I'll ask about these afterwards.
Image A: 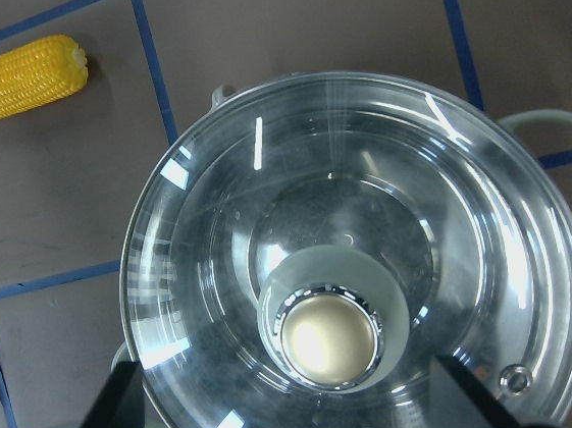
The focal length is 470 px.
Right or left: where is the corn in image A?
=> left
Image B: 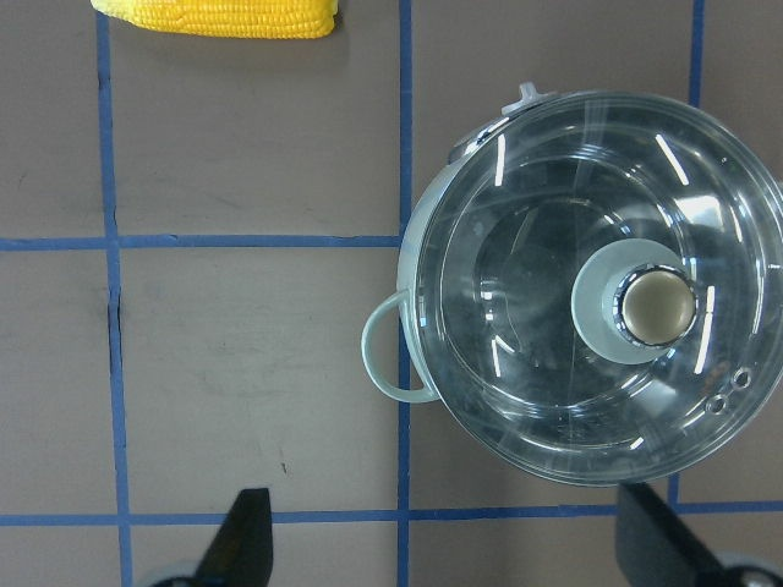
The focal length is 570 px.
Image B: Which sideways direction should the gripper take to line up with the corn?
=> left
